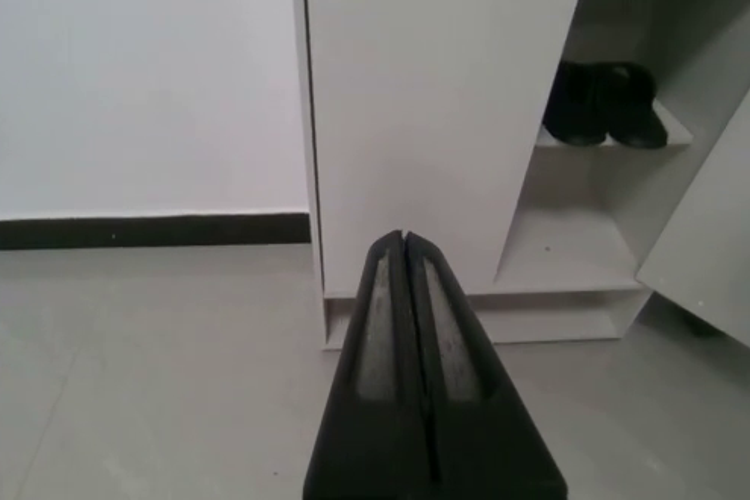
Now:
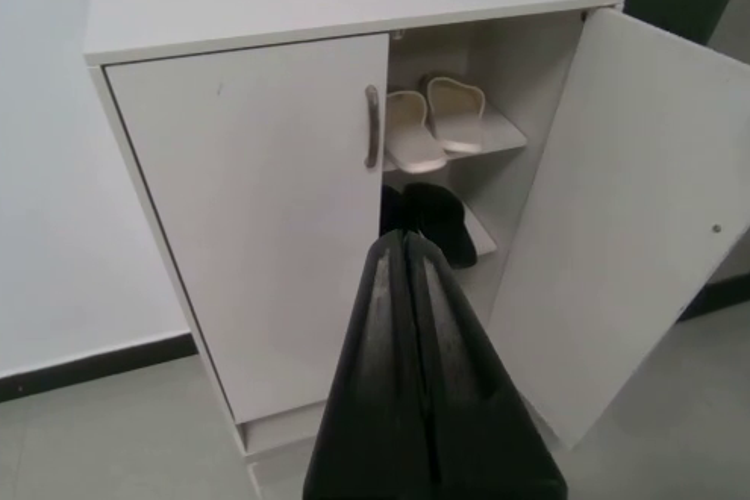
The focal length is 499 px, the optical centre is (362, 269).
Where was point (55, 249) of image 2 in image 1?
[176, 64]
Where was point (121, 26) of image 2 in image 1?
out of view
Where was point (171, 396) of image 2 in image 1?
[261, 277]
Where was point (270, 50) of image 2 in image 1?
out of view
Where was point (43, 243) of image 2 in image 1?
[165, 53]
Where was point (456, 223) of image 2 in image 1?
[646, 100]
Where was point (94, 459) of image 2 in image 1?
[171, 320]
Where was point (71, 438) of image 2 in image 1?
[153, 296]
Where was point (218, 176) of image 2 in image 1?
out of view
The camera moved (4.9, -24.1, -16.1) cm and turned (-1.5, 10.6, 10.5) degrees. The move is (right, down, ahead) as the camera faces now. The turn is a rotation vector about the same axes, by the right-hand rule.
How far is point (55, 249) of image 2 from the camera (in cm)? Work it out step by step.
Same point in image 1: (176, 64)
Lens distortion: small
With the camera's turn undone = (176, 64) rotated by (1.5, -10.6, -10.5) degrees = (18, 78)
Parallax in y = 78 - 249 = -171 px
Pixels from centre = 78 - 269 = -191 px
Depth = (focal length · move down - pixels from centre · move ahead) / parallax = (499 · (-24.1) - (-191) · (-16.1)) / (-171) = (-12025.9 - 3075.1) / (-171) = -15101 / (-171) = 88.3 cm
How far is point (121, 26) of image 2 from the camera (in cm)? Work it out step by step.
Same point in image 1: out of view, so can't triangulate
Depth by eye ≈ 42.7 cm
